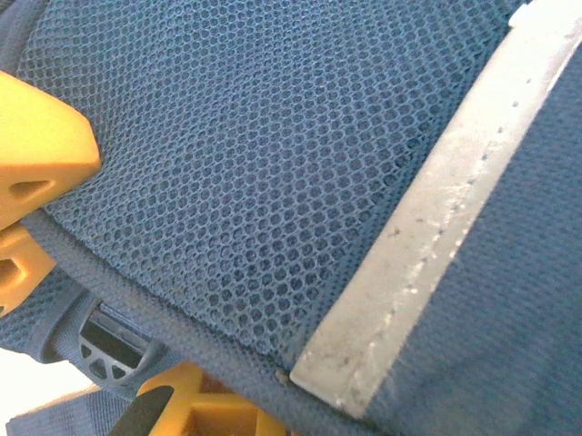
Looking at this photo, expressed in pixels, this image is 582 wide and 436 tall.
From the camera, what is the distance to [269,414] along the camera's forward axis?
0.056m

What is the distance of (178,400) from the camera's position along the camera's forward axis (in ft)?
0.196

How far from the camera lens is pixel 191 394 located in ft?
0.202

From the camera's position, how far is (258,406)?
0.190ft

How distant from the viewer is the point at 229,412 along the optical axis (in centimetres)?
6.0
